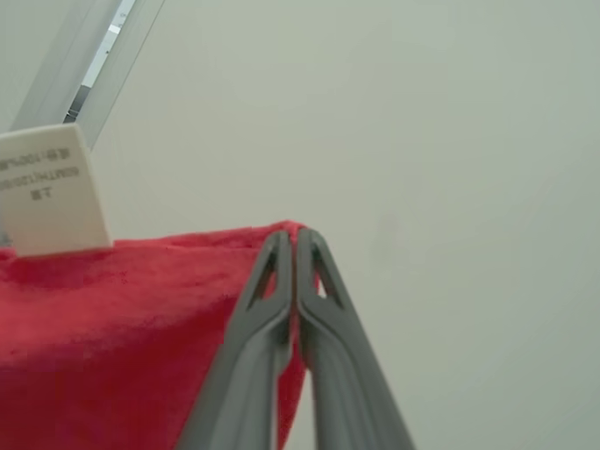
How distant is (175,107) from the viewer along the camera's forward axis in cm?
46.0

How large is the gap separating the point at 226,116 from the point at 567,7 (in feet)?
1.422

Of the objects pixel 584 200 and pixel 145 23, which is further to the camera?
pixel 584 200

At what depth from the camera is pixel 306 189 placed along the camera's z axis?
0.466m

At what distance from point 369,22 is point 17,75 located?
399 mm

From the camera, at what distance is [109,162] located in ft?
1.465

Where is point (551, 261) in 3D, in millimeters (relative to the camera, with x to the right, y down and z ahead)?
(278, 41, 490)

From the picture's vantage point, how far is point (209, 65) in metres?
0.469

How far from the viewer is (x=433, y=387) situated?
0.462m

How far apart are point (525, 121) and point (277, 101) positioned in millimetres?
287

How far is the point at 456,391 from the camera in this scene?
18.28 inches

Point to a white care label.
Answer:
[43,189]

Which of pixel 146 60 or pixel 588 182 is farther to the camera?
pixel 588 182

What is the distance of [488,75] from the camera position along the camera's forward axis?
0.506 metres

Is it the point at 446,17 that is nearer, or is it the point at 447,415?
the point at 447,415

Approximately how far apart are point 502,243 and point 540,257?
0.047 meters

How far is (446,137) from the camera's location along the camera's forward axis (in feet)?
1.610

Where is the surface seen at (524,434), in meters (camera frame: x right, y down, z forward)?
(0.236, 0.221, 0.469)
